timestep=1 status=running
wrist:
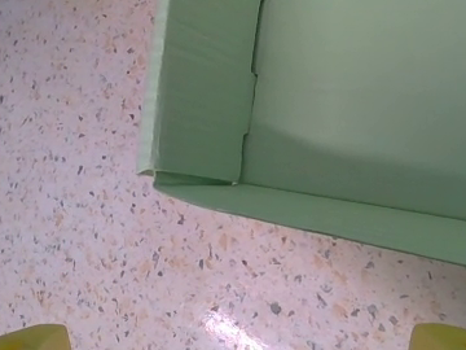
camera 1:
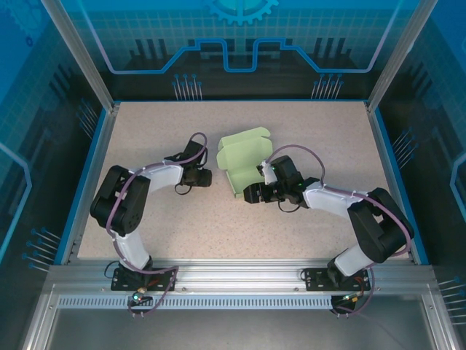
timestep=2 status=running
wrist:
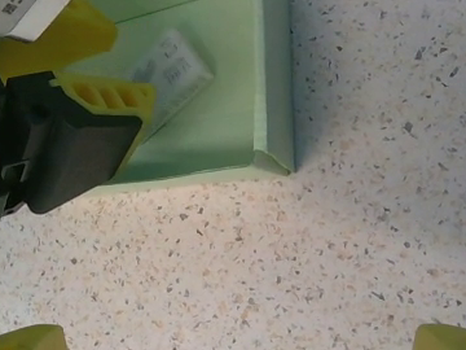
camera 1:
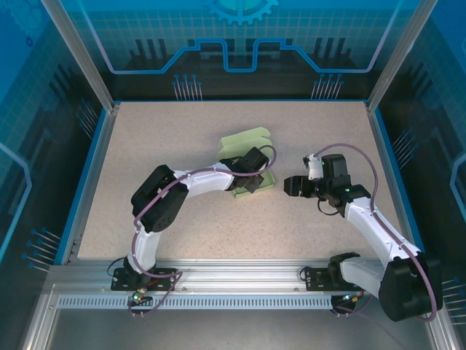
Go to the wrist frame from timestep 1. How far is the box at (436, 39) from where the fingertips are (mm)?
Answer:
94 millimetres.
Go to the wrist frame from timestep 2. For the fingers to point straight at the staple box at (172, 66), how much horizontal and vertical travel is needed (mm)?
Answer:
Left by 32 millimetres / up by 1 millimetre.
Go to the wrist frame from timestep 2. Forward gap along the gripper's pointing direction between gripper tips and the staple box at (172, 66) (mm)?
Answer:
185 millimetres.
